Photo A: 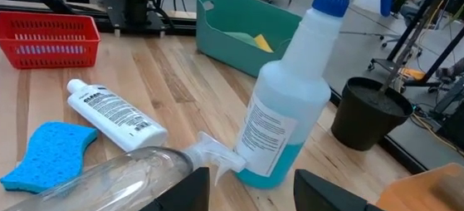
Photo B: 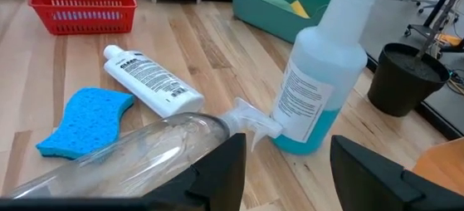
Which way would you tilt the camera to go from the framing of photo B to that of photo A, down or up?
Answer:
Up.
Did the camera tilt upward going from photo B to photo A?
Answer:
Yes.
